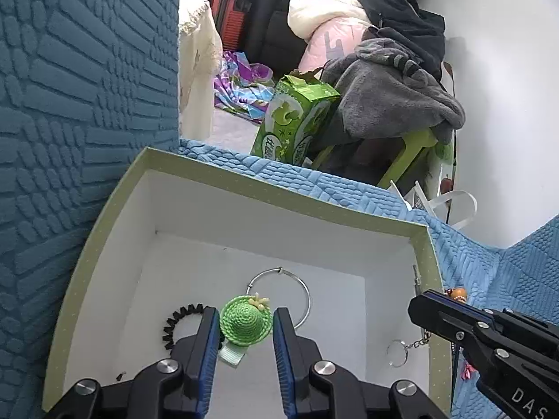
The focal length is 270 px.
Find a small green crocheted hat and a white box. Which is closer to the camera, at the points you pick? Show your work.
Small green crocheted hat: at (244, 319), depth ~ 12.0 cm
White box: at (183, 233), depth ~ 25.6 cm
Compare the depths: 12.0 < 25.6
Closer to the camera: small green crocheted hat
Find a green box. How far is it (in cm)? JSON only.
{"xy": [298, 107], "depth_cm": 62.1}
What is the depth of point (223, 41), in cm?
111.6
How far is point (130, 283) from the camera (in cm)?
21.0
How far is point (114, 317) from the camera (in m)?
0.182
